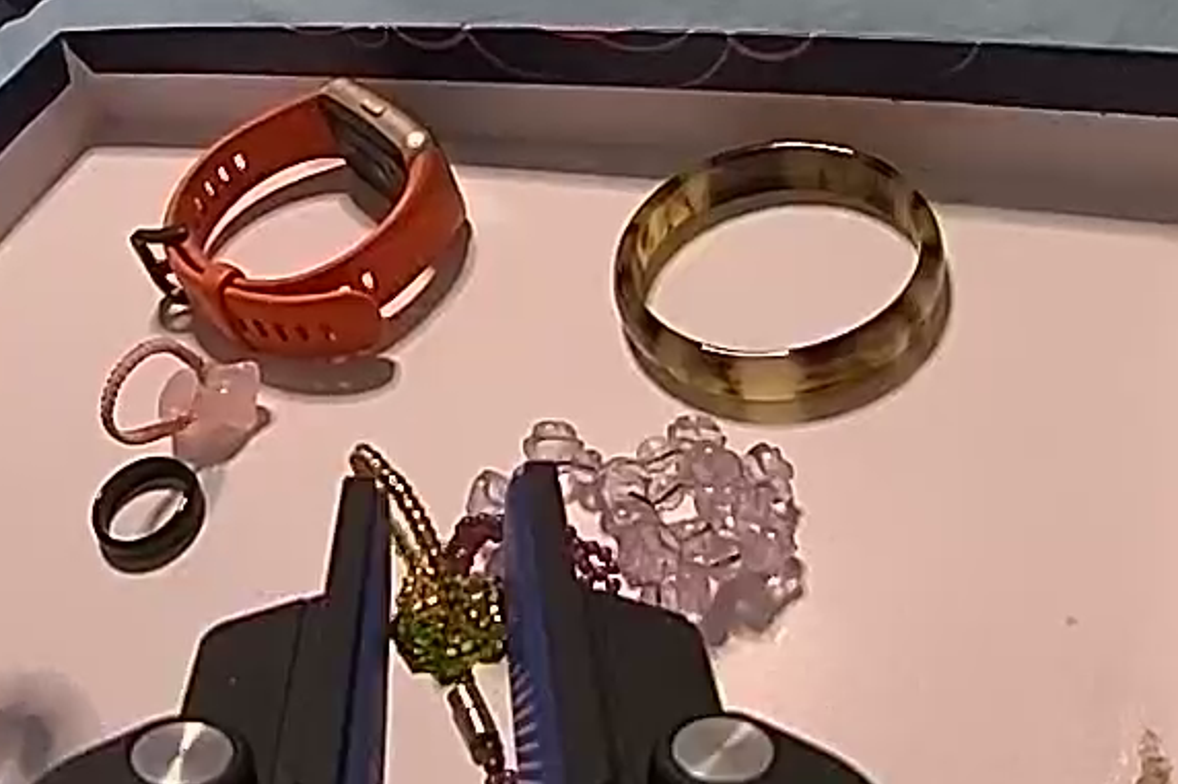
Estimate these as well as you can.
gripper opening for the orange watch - 6 centimetres.
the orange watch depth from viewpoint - 24 centimetres.
